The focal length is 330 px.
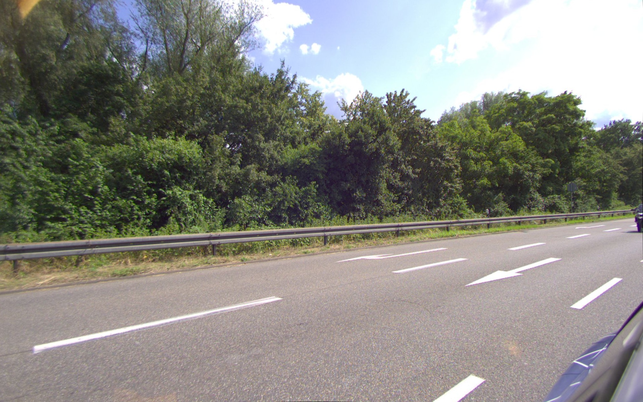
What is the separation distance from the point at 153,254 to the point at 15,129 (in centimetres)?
1215

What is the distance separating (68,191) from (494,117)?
41.7m

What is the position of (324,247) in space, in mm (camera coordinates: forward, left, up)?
(11077, -241, -1614)

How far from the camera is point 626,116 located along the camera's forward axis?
180ft

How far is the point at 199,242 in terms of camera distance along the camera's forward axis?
28.5ft

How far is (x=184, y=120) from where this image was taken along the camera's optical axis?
16.0 meters

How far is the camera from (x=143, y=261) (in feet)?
28.7

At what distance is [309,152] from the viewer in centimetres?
1645

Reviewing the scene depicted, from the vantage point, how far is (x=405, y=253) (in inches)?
401

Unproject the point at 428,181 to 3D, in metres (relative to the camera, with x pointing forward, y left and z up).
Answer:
(21.80, -7.31, 1.00)

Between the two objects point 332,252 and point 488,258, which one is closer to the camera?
point 488,258

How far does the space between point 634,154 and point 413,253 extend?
2261 inches

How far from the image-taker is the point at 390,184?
20.4 metres

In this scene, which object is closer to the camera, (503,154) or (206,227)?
(206,227)

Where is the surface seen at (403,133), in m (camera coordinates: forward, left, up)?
(21.59, -5.61, 3.97)

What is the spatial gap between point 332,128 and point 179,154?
7422mm

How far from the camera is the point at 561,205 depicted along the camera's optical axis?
31286 millimetres

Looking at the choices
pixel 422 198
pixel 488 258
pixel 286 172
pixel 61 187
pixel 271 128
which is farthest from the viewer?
pixel 422 198

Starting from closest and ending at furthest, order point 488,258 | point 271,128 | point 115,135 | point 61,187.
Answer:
point 488,258, point 61,187, point 115,135, point 271,128

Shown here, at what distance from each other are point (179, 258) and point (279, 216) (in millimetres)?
5930

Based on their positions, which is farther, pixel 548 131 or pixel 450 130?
pixel 548 131

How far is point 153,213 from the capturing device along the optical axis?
37.3ft

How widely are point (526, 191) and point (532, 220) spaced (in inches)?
331
